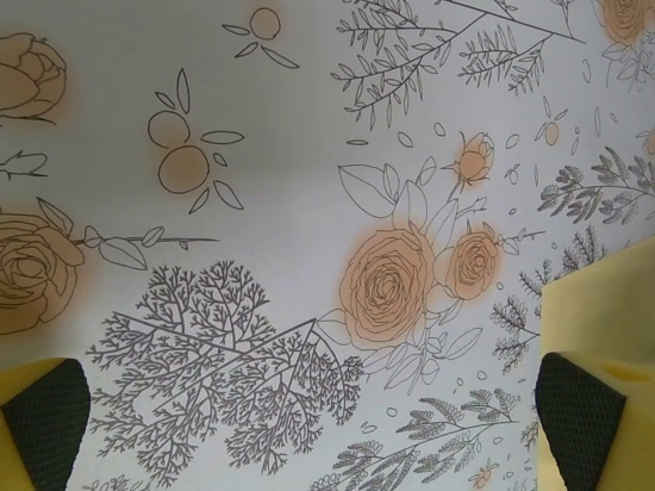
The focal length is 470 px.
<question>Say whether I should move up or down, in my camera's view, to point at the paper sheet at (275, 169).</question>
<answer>up</answer>
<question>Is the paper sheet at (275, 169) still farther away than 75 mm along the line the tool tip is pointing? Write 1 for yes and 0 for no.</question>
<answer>0</answer>
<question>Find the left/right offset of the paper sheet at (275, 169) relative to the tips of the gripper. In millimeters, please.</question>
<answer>9 mm to the left</answer>
